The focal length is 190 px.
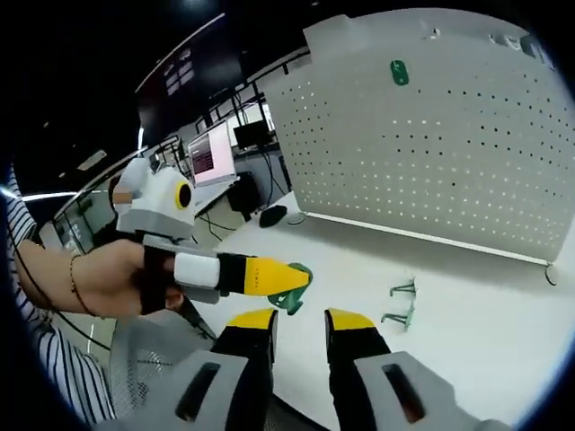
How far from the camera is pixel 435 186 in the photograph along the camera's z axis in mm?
262

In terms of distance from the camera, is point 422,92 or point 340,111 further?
point 340,111

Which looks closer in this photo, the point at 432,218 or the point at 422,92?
the point at 422,92

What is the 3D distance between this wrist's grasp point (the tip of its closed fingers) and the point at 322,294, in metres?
0.184

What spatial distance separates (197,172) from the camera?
799 mm

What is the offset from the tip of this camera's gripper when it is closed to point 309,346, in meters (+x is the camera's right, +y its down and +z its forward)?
(0.004, 0.120, 0.094)

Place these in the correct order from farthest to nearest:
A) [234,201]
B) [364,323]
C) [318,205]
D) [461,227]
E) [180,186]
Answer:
[234,201] → [318,205] → [461,227] → [180,186] → [364,323]

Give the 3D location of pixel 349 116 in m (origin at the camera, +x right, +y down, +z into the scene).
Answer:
(0.093, -0.191, 0.302)

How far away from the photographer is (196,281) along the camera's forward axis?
0.106 meters

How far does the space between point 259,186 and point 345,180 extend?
230.5 cm

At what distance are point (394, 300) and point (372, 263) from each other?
91 mm

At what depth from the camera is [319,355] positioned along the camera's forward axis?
20.5cm

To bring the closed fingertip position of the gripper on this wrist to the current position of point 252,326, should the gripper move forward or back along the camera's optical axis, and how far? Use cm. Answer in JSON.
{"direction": "back", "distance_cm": 4.8}

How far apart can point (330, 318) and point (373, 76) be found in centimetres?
33.6

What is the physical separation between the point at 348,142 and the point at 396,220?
186mm

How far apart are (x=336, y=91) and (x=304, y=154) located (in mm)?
174

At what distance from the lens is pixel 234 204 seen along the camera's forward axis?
9.035ft

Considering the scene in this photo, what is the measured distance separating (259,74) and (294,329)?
4.781 meters

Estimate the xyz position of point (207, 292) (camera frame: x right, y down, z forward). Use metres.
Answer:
(-0.070, 0.056, 0.127)

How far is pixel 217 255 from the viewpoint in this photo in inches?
4.75

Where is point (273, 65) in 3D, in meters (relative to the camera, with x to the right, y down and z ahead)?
(-0.527, -3.315, 3.027)

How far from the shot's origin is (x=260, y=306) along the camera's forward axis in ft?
1.003

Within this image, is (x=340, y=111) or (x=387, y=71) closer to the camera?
(x=387, y=71)

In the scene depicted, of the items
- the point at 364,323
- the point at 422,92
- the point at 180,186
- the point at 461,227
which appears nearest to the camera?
the point at 364,323

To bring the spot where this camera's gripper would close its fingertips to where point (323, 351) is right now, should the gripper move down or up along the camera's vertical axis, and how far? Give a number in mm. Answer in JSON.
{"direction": "down", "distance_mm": 121}

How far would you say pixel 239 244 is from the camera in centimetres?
50.4

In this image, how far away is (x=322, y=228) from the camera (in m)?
0.464
